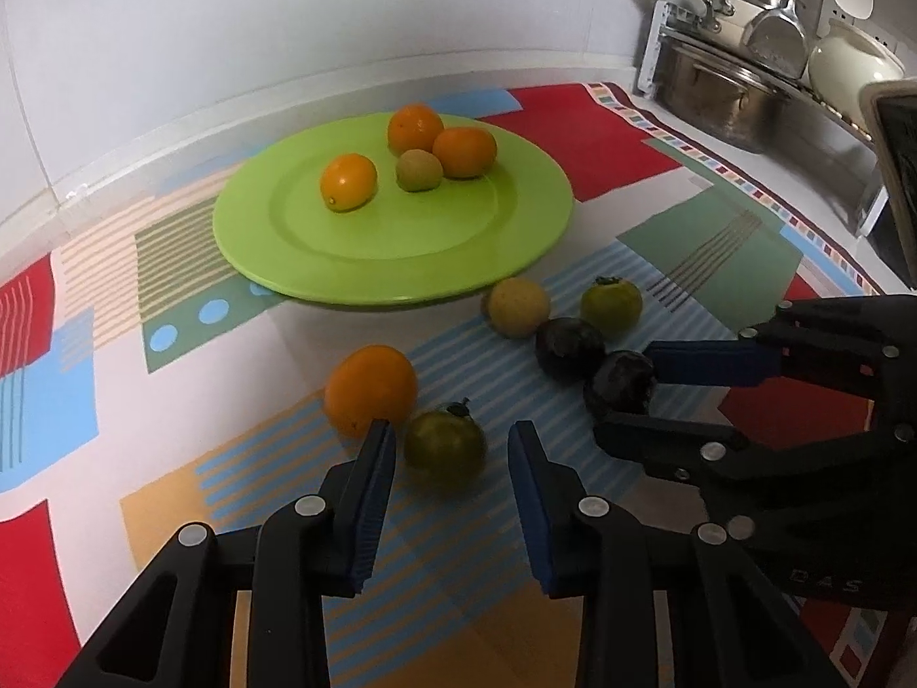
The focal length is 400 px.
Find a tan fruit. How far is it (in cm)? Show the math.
Location: (515, 306)
Endpoints: (494, 329), (538, 284)
Size in the image = √((538 - 494)² + (329 - 284)²) = 63 px
True size ≈ 2.6 cm
Depth = focal length · true size / size in the image = 400 · 2.6 / 63 = 16.5 cm
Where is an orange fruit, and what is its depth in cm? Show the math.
Location: (374, 382)
Endpoints: (323, 406), (415, 373)
Size in the image = √((415 - 323)² + (406 - 373)²) = 98 px
True size ≈ 3.3 cm
Depth = focal length · true size / size in the image = 400 · 3.3 / 98 = 13.5 cm
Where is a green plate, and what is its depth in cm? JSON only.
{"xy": [457, 238], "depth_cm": 21.1}
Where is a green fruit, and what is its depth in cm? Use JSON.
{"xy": [610, 306], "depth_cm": 16.3}
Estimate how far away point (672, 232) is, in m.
0.241
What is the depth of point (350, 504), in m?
0.078
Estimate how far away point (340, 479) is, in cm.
9.0
